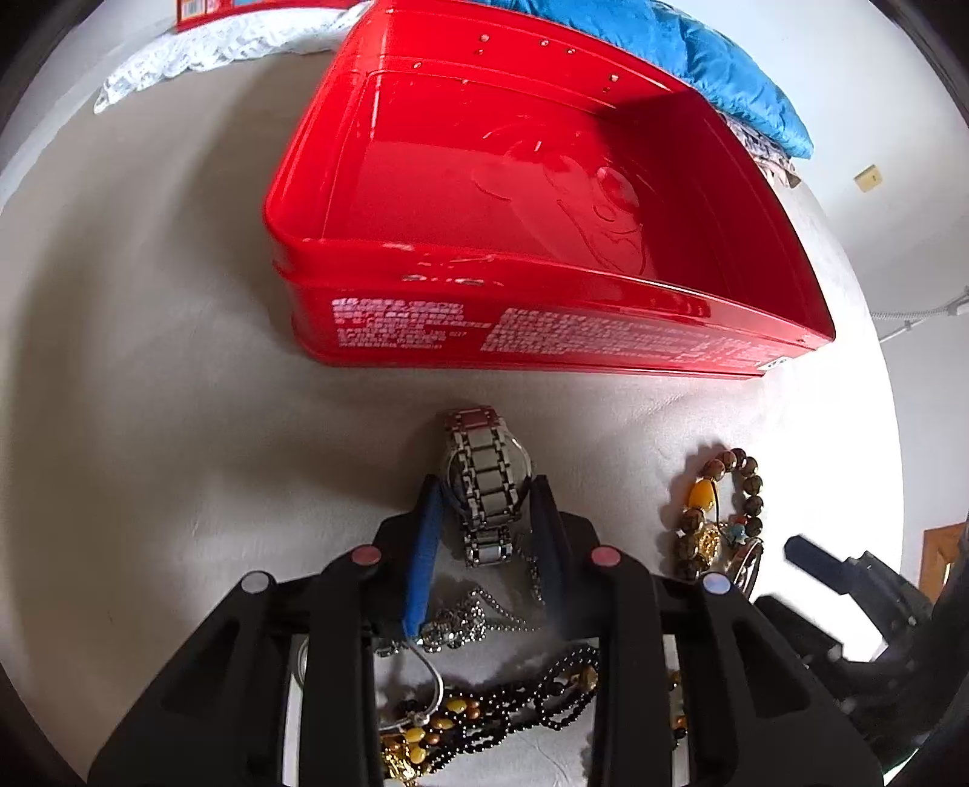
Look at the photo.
Which way in the image, up or down, should the robot move the black beads to put it at the red tin @ (545,338)? Up.
Which way, up or down in the image, would the watch have to slide to end up at the black beads? Down.
Does the watch have a width smaller than 0.57 inches? No.
